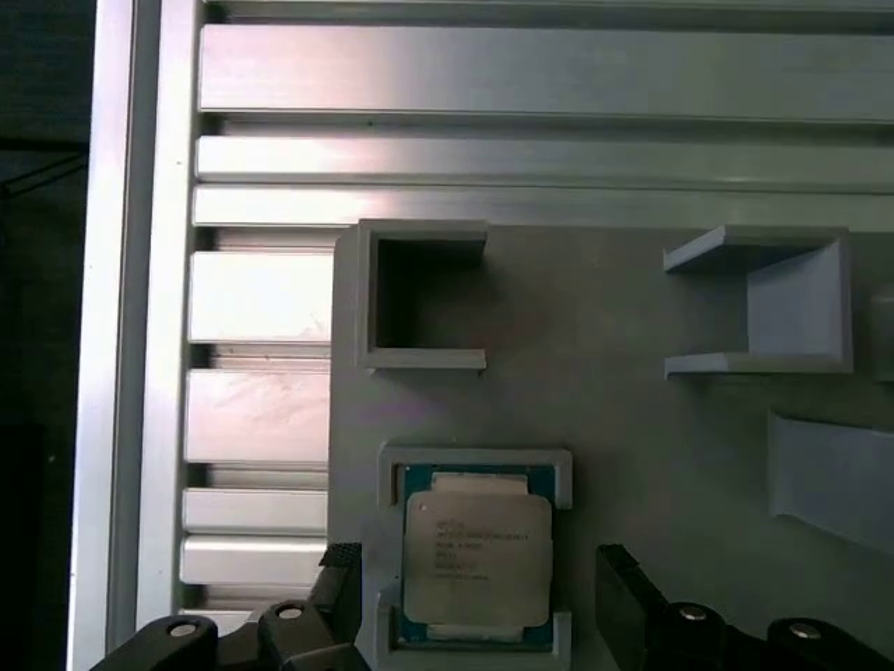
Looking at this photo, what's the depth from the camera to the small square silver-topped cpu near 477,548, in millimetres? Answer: I'd say 160 mm.
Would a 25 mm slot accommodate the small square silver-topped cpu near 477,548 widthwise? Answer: No.
